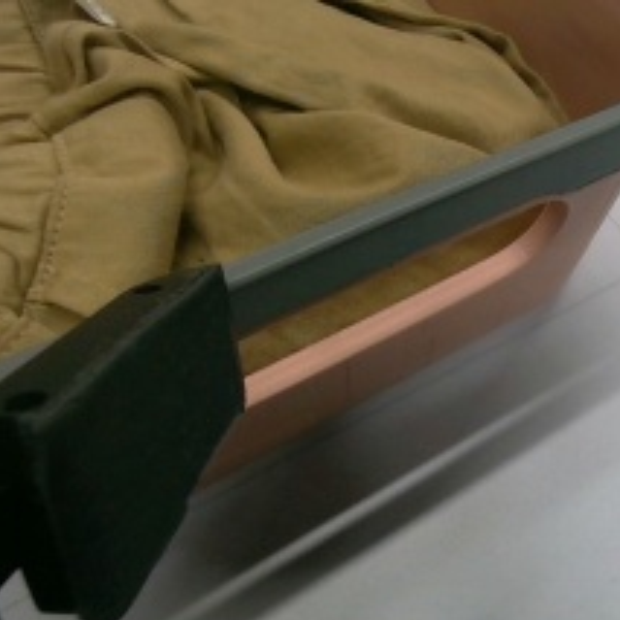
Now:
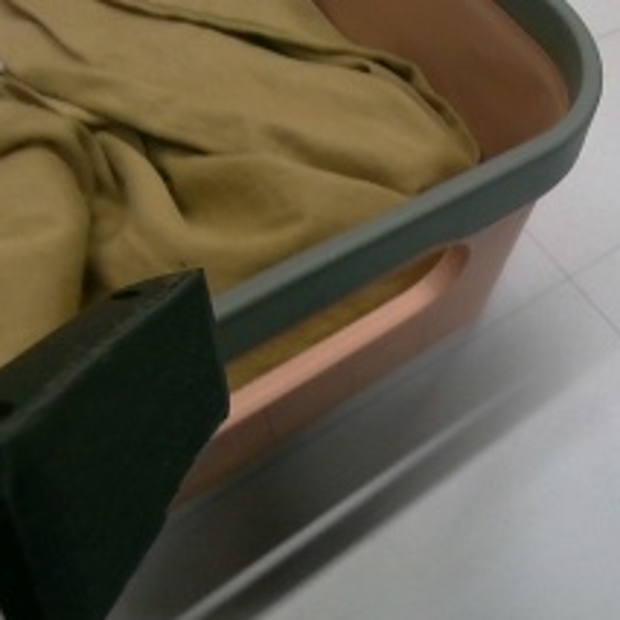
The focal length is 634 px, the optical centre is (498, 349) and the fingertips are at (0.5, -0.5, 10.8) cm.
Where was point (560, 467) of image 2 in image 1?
out of view
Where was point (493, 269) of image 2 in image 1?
[579, 244]
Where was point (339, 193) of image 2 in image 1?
[432, 151]
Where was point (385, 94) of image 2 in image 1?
[480, 61]
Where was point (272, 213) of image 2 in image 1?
[366, 167]
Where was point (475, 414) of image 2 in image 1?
[549, 395]
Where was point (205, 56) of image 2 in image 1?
[305, 21]
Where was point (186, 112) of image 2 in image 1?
[286, 69]
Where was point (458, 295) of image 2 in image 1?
[542, 266]
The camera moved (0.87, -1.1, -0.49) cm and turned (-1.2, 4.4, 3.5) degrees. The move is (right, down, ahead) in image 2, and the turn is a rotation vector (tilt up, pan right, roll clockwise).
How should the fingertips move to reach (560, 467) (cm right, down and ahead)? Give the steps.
Same point in image 1: out of view, so can't triangulate
Depth by eye ≈ 19.2 cm
Right of the camera = (x - centre x) · depth / focal length = (560 - 498) · 19.2 / 634 = 1.9 cm
Down from the camera = (y - centre y) · depth / focal length = (467 - 349) · 19.2 / 634 = 3.6 cm
Offset = (right, down, depth) - fingertips = (1.9, 3.6, 19.2) - (0.5, -0.5, 10.8) = (1.4, 4.1, 8.4) cm
Between the fingers? no
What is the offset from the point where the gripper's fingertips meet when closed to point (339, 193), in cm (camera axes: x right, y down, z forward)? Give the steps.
Same point in image 1: (432, 151)
Lens distortion: small
Without the rotation = (432, 151) rotated by (1.2, -4.4, -3.5) degrees = (369, 140)
Parallax in y = 140 - 193 = -53 px
Pixels from centre = 140 - 349 = -209 px
Depth = (focal length · move down - pixels from centre · move ahead) / parallax = (634 · (-1.1) - (-209) · (-0.49)) / (-53) = (-697.4 - 102.41) / (-53) = -799.81 / (-53) = 15.1 cm
Right of the camera = (x - centre x) · depth / focal length = (339 - 498) · 15.1 / 634 = -3.8 cm
Down from the camera = (y - centre y) · depth / focal length = (193 - 349) · 15.1 / 634 = -3.7 cm
Offset = (right, down, depth) - fingertips = (-3.8, -3.7, 15.1) - (0.5, -0.5, 10.8) = (-4.3, -3.2, 4.3) cm
Between the fingers? no
